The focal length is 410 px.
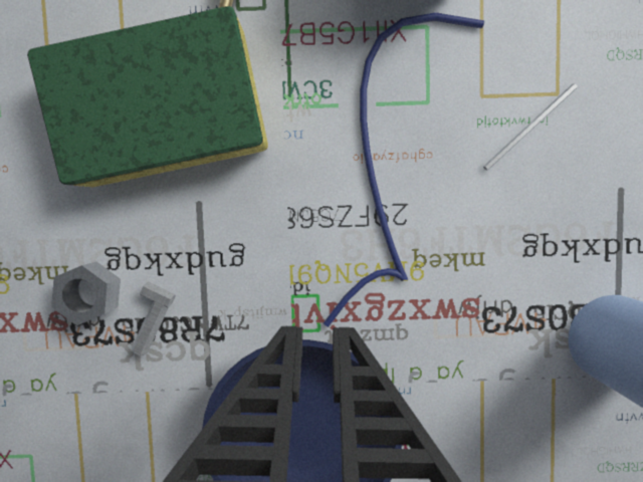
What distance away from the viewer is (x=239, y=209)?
0.686ft

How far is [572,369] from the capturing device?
216 mm

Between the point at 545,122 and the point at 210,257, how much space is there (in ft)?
0.593

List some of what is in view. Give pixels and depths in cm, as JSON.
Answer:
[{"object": "nut", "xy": [72, 298], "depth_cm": 20.6}, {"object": "sponge", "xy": [149, 98], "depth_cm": 18.0}, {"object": "hex key", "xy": [153, 316], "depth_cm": 20.6}]

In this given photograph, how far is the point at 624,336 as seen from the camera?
179 millimetres

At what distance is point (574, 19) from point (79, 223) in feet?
0.868

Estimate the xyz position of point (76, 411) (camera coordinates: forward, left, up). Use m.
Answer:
(0.218, 0.128, -0.089)

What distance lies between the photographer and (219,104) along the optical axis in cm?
18.1

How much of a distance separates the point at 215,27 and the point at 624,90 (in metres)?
0.197

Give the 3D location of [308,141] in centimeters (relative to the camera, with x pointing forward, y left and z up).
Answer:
(20.6, 0.6, 5.0)

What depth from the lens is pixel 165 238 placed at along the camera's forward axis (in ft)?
0.690

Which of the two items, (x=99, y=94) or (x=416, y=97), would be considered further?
(x=416, y=97)

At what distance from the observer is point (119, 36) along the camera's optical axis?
17.8 centimetres

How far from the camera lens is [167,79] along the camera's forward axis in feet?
0.589

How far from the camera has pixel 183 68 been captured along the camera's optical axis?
0.588 ft

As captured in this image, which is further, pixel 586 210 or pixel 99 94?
pixel 586 210

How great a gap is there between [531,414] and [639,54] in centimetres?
18.8
